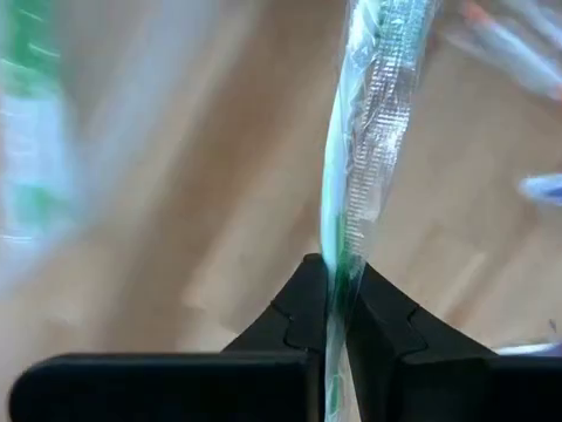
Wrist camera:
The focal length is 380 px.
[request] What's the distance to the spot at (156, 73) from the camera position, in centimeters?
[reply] Approximately 20.4 cm.
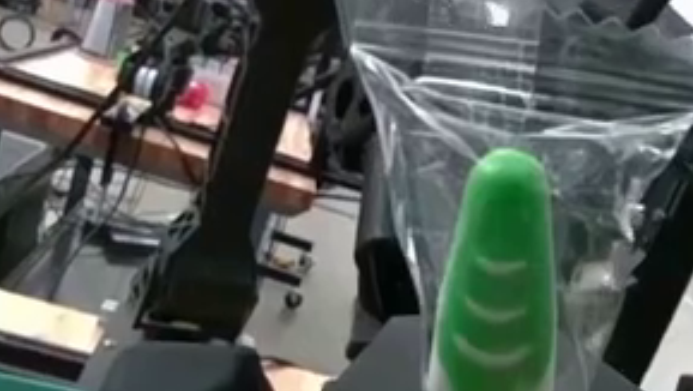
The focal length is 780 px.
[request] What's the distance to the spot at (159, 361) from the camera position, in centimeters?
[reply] Approximately 22.7 cm.
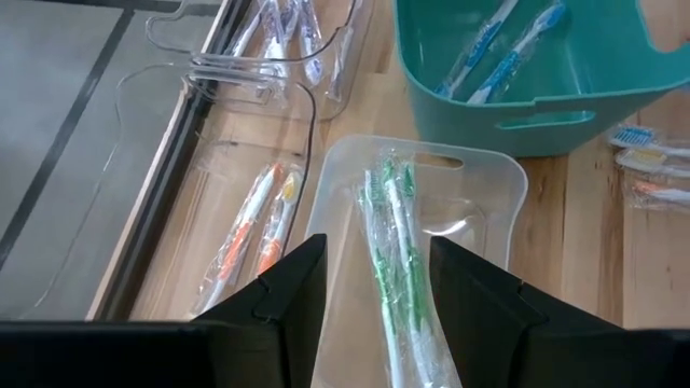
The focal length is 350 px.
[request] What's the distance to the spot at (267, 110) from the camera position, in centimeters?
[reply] Approximately 37.6 cm.
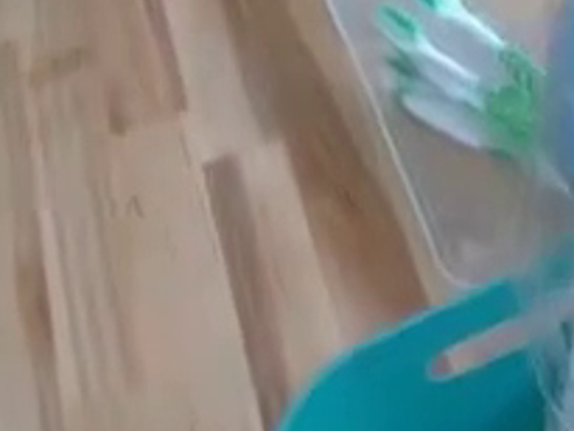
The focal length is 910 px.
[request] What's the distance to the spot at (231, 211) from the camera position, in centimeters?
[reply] Approximately 47.4 cm.
